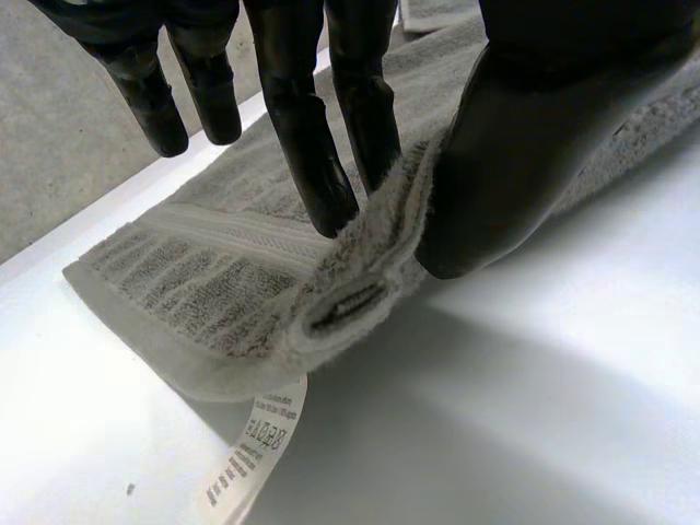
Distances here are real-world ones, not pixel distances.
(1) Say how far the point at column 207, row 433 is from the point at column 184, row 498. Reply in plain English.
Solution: As the crow flies, the point at column 207, row 433 to the point at column 184, row 498 is 2.2 cm.
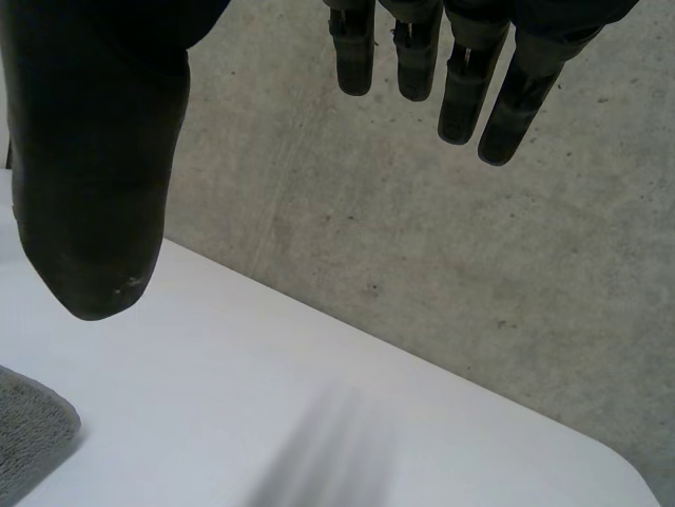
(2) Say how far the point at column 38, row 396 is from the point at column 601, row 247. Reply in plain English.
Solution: As the crow flies, the point at column 38, row 396 to the point at column 601, row 247 is 66.5 cm.
